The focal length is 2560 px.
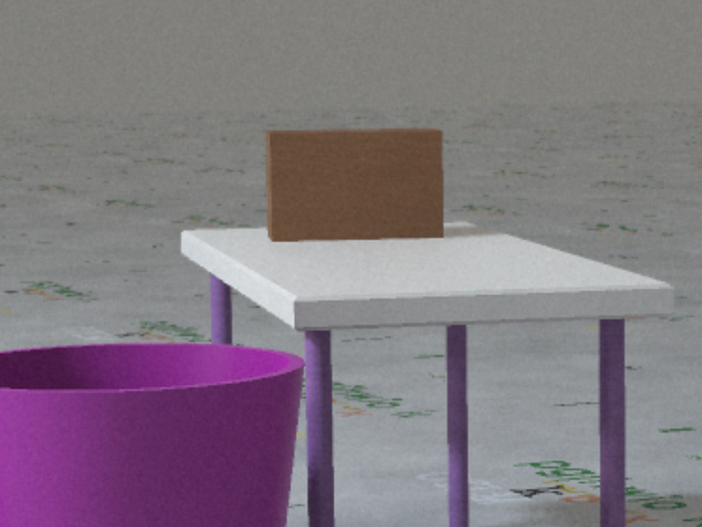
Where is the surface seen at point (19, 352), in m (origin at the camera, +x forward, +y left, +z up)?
(0.587, 0.075, -0.020)

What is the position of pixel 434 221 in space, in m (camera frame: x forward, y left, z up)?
(0.751, -0.025, 0.012)

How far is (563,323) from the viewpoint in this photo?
1.436 meters

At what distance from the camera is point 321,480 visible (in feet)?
2.012

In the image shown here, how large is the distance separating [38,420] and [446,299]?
117mm

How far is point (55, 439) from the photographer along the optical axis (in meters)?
0.519

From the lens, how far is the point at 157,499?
523mm

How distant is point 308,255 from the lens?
0.699m

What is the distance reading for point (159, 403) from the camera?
51.9 centimetres

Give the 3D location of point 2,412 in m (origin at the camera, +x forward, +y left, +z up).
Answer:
(0.522, 0.071, -0.030)

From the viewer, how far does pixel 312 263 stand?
26.60 inches

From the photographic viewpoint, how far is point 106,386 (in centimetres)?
59.4

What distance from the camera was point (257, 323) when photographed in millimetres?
1462
